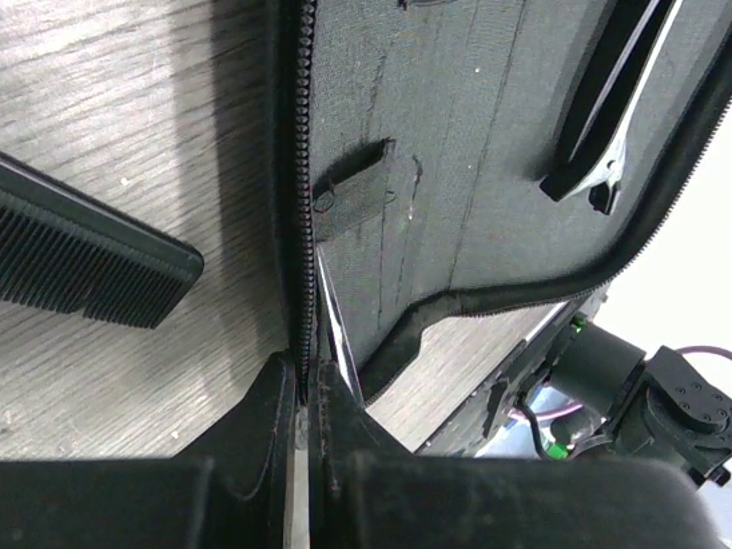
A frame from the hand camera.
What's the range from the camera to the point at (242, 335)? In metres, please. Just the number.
0.155
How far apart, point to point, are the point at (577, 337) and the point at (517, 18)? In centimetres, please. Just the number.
34.4
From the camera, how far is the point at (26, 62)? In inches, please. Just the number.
3.2
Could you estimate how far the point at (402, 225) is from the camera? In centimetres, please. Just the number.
19.2
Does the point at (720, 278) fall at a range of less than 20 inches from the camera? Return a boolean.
False
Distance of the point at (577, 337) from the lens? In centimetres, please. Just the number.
47.4
